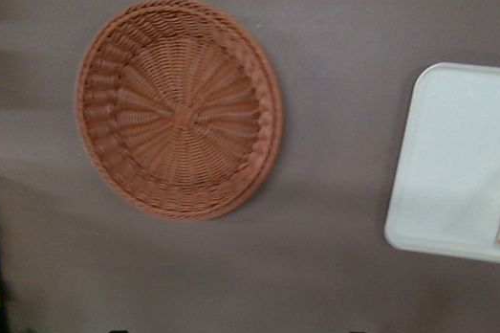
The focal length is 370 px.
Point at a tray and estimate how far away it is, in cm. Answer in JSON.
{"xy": [448, 166], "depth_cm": 53.0}
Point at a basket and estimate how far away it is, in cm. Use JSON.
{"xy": [179, 107], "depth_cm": 53.9}
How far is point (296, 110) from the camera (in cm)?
53.3
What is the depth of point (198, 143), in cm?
55.2
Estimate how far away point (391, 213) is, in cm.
55.9
